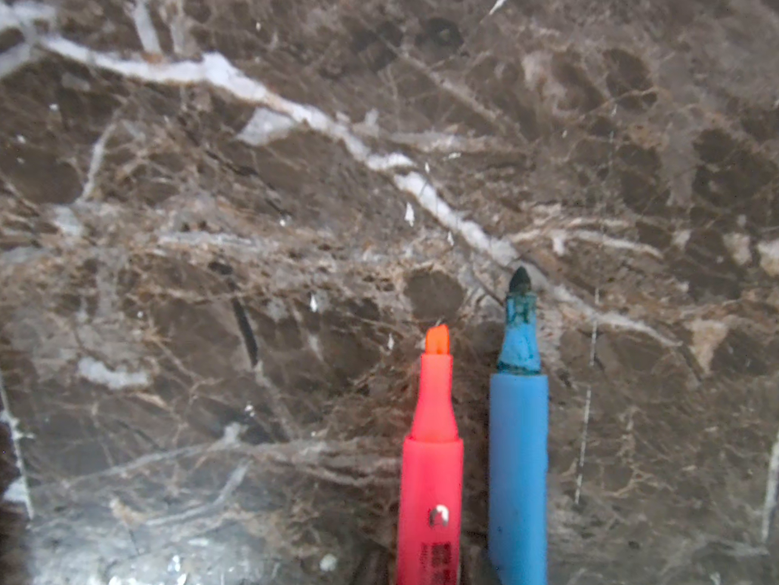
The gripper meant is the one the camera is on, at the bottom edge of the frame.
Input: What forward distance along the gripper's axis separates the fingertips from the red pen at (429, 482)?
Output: 0.5cm
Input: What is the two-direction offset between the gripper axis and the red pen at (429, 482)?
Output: 0.1cm to the right; 2.1cm up
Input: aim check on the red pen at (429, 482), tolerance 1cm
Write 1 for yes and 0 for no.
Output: 0
